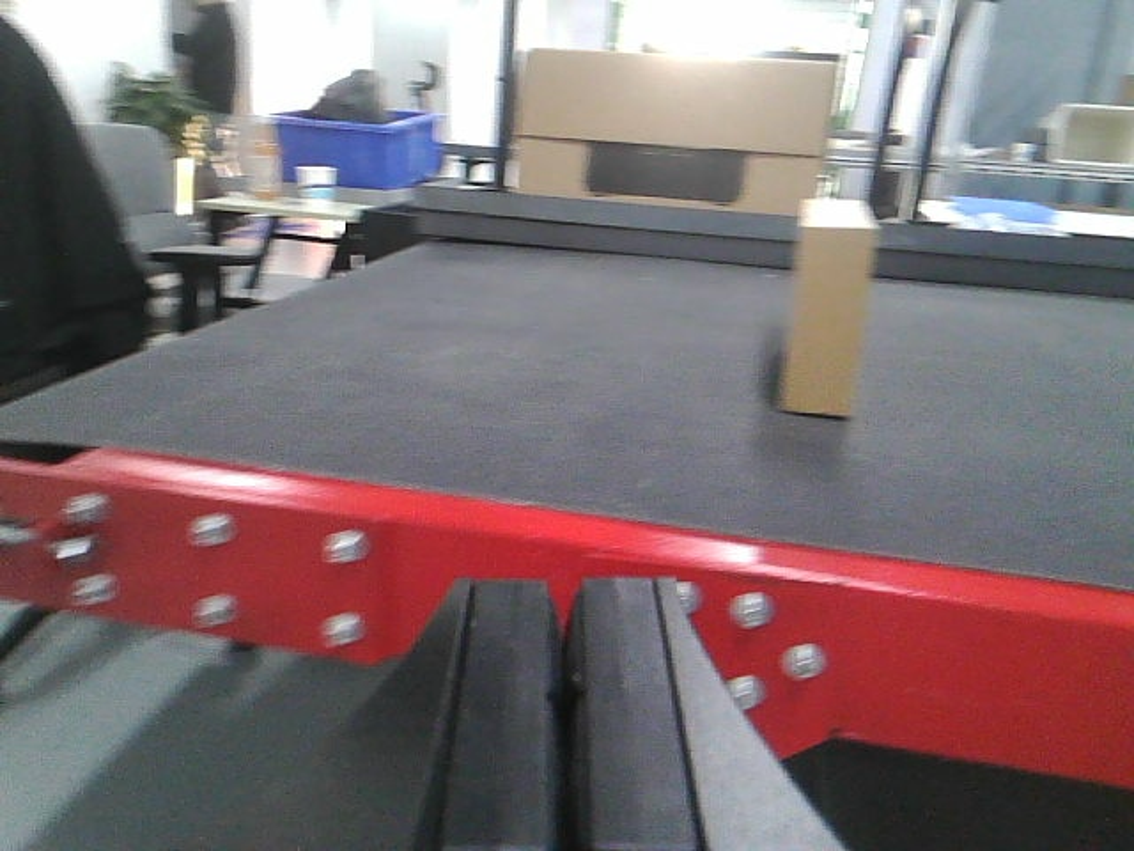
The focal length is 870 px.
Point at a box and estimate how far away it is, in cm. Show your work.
Pixel: (837, 243)
Edges: (794, 302), (864, 311)
Size in the image = √((864 − 794)² + (311 − 302)²) = 71 px
True size ≈ 4.8 cm
Distance = focal length × true size ÷ size in the image = 870 × 4.8 ÷ 71 = 58.8 cm
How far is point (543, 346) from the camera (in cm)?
78.4
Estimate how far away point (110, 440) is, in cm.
52.4
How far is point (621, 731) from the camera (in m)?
0.083
